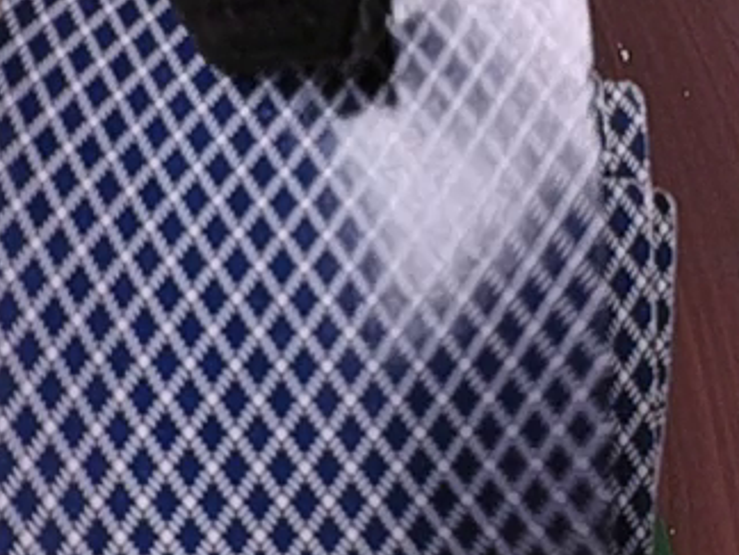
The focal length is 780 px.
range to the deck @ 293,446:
68 millimetres.
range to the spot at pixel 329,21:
68 millimetres.
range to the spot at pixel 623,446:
75 millimetres.
